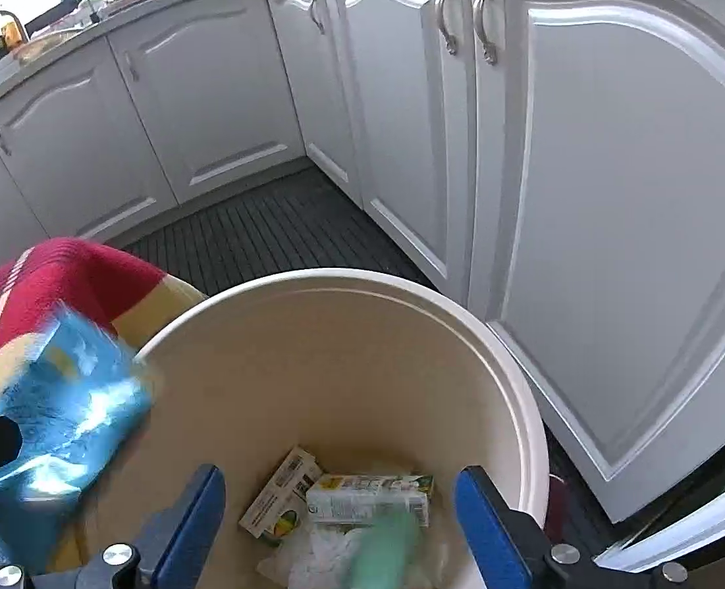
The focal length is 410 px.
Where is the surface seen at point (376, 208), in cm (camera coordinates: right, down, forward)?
(3.3, -19.8, 92.4)

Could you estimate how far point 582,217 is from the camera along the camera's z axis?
36.3 centimetres

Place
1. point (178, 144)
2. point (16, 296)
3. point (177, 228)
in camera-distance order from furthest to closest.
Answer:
point (177, 228) → point (178, 144) → point (16, 296)

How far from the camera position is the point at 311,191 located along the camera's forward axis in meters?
1.235

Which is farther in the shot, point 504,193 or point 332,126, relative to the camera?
point 332,126

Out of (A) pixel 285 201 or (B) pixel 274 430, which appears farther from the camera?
(A) pixel 285 201

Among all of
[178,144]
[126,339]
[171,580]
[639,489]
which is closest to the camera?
[171,580]

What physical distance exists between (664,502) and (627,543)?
79mm

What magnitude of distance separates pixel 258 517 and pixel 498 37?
543 millimetres

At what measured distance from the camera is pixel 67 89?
2.708 ft

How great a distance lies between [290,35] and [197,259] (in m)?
0.683

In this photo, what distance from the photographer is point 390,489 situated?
0.326 meters

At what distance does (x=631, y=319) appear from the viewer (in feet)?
1.114

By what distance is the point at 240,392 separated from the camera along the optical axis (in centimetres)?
29.7

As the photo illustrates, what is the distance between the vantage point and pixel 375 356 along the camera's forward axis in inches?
11.15

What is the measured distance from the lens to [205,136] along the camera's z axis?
1.139 meters

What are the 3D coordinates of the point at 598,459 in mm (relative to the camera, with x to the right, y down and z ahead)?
(320, 201, 440)

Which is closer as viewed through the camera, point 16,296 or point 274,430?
point 16,296

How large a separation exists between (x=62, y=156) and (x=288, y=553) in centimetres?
123.7

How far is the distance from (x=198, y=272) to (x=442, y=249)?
66.7 centimetres

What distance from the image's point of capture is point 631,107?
25.0 centimetres

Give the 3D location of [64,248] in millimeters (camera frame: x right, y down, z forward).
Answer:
(-234, -48, 260)

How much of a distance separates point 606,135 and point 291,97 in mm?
1097
